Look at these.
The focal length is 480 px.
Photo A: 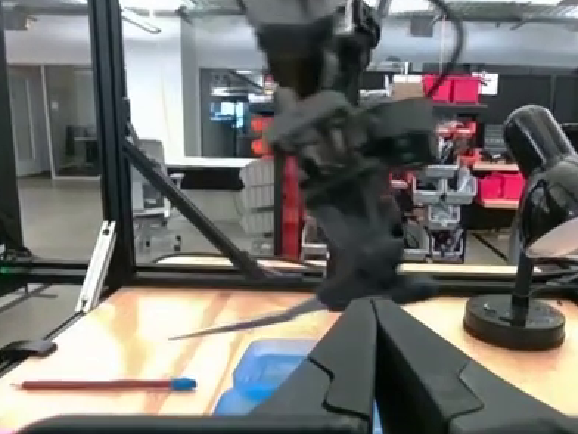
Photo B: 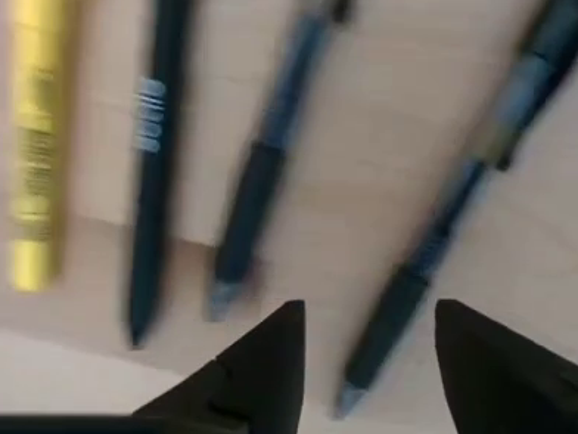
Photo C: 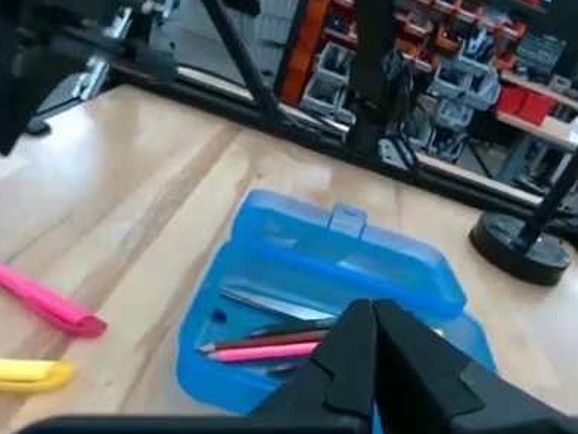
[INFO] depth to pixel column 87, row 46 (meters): 0.313
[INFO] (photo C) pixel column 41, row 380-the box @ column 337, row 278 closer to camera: pixel column 41, row 380
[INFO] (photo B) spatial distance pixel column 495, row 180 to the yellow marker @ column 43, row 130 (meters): 0.122
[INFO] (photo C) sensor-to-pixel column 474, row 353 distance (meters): 0.356
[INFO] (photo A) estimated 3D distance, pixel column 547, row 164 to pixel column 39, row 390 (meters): 0.552
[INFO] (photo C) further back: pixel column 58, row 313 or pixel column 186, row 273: pixel column 186, row 273
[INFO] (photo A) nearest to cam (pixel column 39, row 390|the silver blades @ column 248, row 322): pixel column 39, row 390
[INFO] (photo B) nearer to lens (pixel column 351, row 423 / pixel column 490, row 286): pixel column 490, row 286
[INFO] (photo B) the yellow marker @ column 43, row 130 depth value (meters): 0.133
